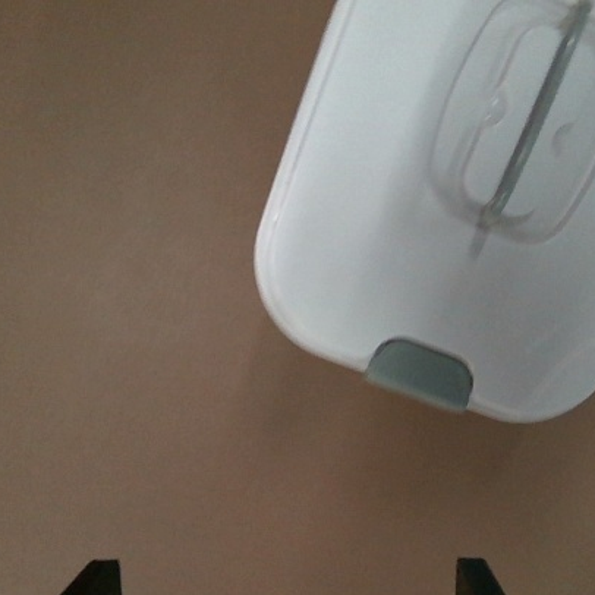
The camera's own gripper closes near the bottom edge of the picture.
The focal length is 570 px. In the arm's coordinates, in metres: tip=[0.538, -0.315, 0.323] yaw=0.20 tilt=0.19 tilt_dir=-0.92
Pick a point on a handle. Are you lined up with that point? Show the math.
Handle: pixel (528, 126)
Going straight down, the gripper lands at: (279, 332)
Gap right in the image ≈ 0.143 m
Gap up in the image ≈ 0.143 m
Image right, in the arm's axes = (cos(yaw), sin(yaw)) = (cos(0.20), sin(0.20)) = (0.980, 0.199)
Image up, in the arm's axes = (-sin(yaw), cos(yaw)) = (-0.199, 0.980)
Move = gap right × image right + gap up × image up = 0.143 × (0.980, 0.199) + 0.143 × (-0.199, 0.980) = (0.112, 0.169) m
New position = tip + move = (0.538, -0.315) + (0.112, 0.169) = (0.650, -0.146) m
Length of the move = √(0.112² + 0.169²) = 0.203 m
Lined up (within 0.02 m)? 0.203 ≥ 0.02, so no
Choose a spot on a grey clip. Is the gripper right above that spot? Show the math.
Grey clip: pixel (419, 372)
Going straight down, the gripper lands at: (279, 332)
Gap right in the image ≈ 0.083 m
Gap up in the image ≈ 0.004 m
Image right, in the arm's axes = (cos(yaw), sin(yaw)) = (cos(0.20), sin(0.20)) = (0.980, 0.199)
Image up, in the arm's axes = (-sin(yaw), cos(yaw)) = (-0.199, 0.980)
Move = gap right × image right + gap up × image up = 0.083 × (0.980, 0.199) + 0.004 × (-0.199, 0.980) = (0.081, 0.020) m
New position = tip + move = (0.538, -0.315) + (0.081, 0.020) = (0.619, -0.295) m
Length of the move = √(0.081² + 0.020²) = 0.083 m
Lined up (within 0.02 m)? 0.083 ≥ 0.02, so no
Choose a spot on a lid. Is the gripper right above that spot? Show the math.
Lid: pixel (367, 222)
Going straight down, the gripper lands at: (279, 332)
Gap right in the image ≈ 0.051 m
Gap up in the image ≈ 0.093 m
Image right, in the arm's axes = (cos(yaw), sin(yaw)) = (cos(0.20), sin(0.20)) = (0.980, 0.199)
Image up, in the arm's axes = (-sin(yaw), cos(yaw)) = (-0.199, 0.980)
Move = gap right × image right + gap up × image up = 0.051 × (0.980, 0.199) + 0.093 × (-0.199, 0.980) = (0.031, 0.101) m
New position = tip + move = (0.538, -0.315) + (0.031, 0.101) = (0.569, -0.214) m
Length of the move = √(0.031² + 0.101²) = 0.106 m
Lined up (within 0.02 m)? 0.106 ≥ 0.02, so no
